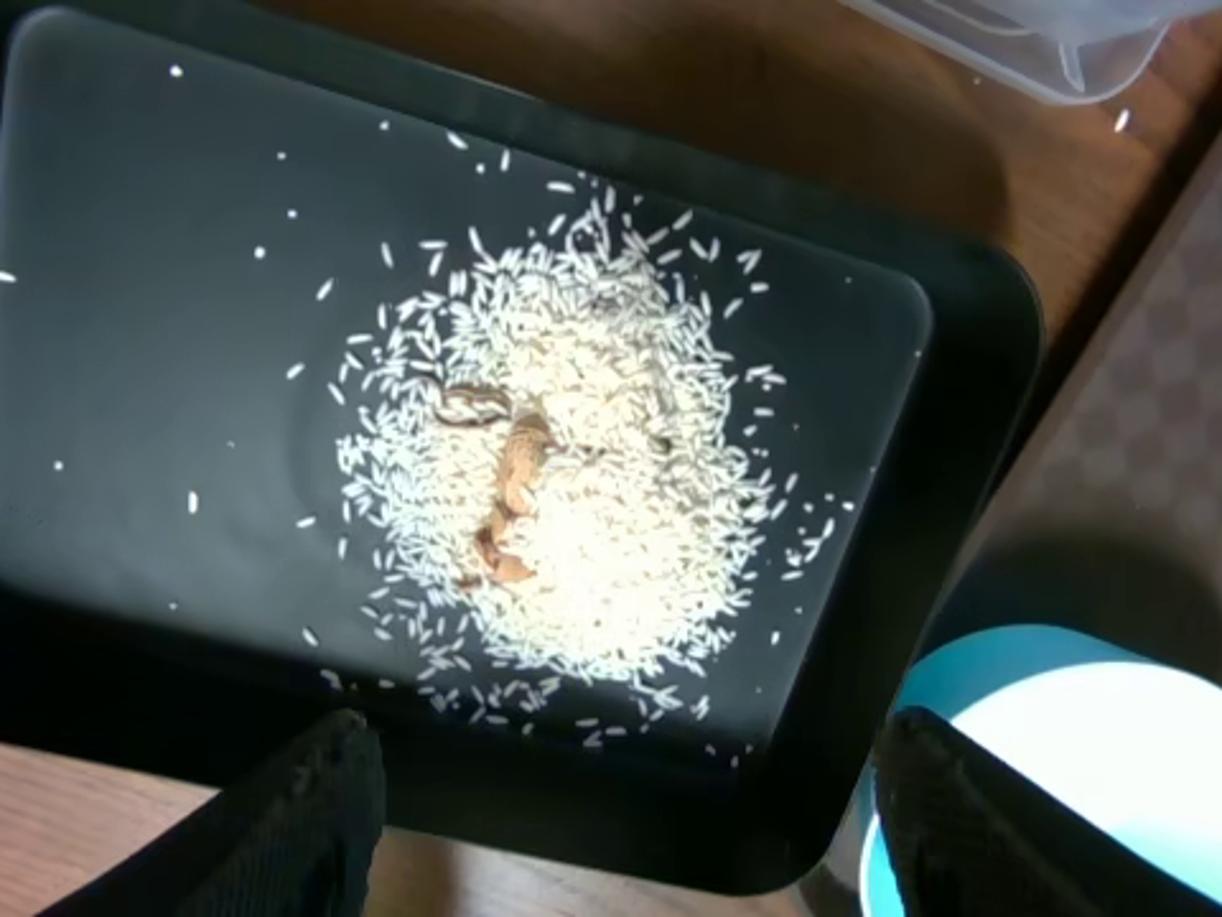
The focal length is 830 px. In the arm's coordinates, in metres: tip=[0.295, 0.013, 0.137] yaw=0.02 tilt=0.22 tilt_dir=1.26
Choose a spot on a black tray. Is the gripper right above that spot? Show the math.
Black tray: pixel (14, 638)
Spot straight below the gripper: (583, 460)
Error right in the image ≈ -0.164 m
Error up in the image ≈ -0.055 m
Image right, in the arm's axes = (cos(yaw), sin(yaw)) = (cos(0.02), sin(0.02)) = (1.000, 0.020)
Image up, in the arm's axes = (-sin(yaw), cos(yaw)) = (-0.020, 1.000)
Move = error right × image right + error up × image up = -0.164 × (1.000, 0.020) + (-0.055) × (-0.020, 1.000) = (-0.163, -0.058) m
Target = tip + move = (0.295, 0.013) + (-0.163, -0.058) = (0.132, -0.045) m
Distance to move = √((-0.163)² + (-0.058)²) = 0.173 m
Lined up (within 0.02 m)? 0.173 ≥ 0.02, so no
